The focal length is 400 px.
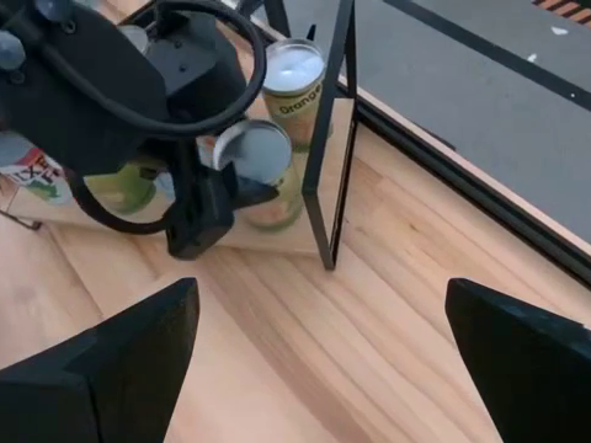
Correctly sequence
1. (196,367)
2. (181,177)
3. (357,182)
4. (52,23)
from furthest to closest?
(357,182)
(196,367)
(181,177)
(52,23)

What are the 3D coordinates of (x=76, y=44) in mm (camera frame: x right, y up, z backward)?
(-89, 72, -161)

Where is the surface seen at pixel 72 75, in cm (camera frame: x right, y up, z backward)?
(-9.0, 5.9, -16.0)

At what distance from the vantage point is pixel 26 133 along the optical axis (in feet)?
0.52

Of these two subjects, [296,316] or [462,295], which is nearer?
[462,295]

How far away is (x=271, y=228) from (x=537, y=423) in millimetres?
354

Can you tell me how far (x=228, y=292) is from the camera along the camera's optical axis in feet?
1.46

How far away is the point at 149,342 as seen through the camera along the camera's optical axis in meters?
0.08

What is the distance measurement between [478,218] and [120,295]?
416 millimetres

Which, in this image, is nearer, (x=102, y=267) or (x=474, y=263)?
(x=474, y=263)

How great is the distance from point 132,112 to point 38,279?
41.7cm

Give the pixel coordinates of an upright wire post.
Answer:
(315, 170)

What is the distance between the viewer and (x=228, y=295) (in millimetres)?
445

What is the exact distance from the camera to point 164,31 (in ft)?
0.83

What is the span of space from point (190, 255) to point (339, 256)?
0.21 m

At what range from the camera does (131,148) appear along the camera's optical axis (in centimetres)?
18.9

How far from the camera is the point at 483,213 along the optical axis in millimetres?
440

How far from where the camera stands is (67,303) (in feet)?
1.55
